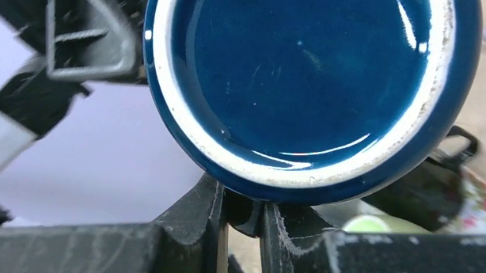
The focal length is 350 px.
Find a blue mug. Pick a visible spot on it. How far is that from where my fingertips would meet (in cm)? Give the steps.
Where the fingertips would meet: pixel (244, 185), depth ≈ 14.8 cm
Blue mug: pixel (313, 25), depth ≈ 10.1 cm
Forward = object depth - fingertip depth = 10.1 - 14.8 = -4.7 cm
Right of the fingertips ≈ 2.1 cm
Down from the fingertips ≈ -5.5 cm
Distance = sqrt(forward^2 + right^2 + down^2) = sqrt((-4.7)^2 + 2.1^2 + (-5.5)^2) = 7.5 cm
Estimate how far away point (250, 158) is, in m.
0.094
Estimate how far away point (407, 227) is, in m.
0.289
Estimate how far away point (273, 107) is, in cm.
10.3
